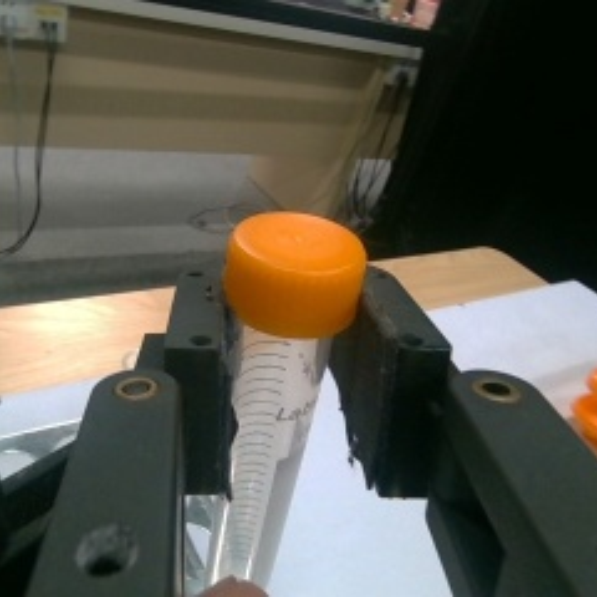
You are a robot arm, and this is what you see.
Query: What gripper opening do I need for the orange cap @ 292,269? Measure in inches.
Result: about 1 inch
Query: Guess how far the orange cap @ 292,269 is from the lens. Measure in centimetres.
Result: about 9 centimetres
